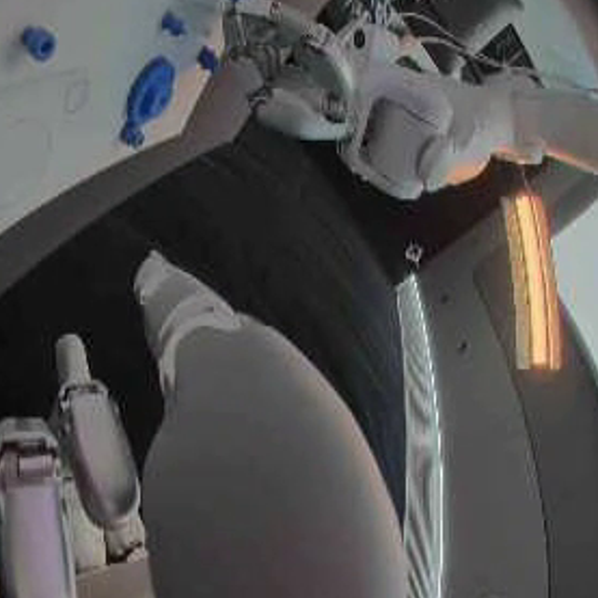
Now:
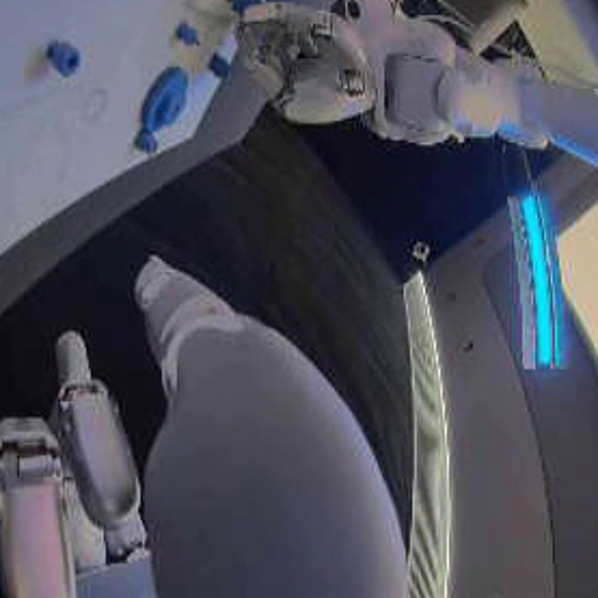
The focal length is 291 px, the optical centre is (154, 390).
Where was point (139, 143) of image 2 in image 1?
[124, 137]
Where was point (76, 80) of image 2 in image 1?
[54, 68]
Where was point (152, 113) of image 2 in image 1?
[137, 105]
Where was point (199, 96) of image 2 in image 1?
[187, 89]
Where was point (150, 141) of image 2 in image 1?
[136, 135]
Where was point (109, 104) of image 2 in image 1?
[91, 95]
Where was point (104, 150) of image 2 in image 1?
[87, 142]
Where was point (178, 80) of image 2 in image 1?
[163, 72]
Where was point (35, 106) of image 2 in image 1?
[12, 96]
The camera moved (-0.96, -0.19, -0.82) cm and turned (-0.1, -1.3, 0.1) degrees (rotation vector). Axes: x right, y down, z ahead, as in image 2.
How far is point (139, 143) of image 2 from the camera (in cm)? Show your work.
Same point in image 1: (124, 137)
Lens distortion: too large to triangulate
Estimated depth ≈ 26.8 cm
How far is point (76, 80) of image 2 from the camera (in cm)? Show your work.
Same point in image 1: (54, 68)
Lens distortion: too large to triangulate
Estimated depth ≈ 14.7 cm
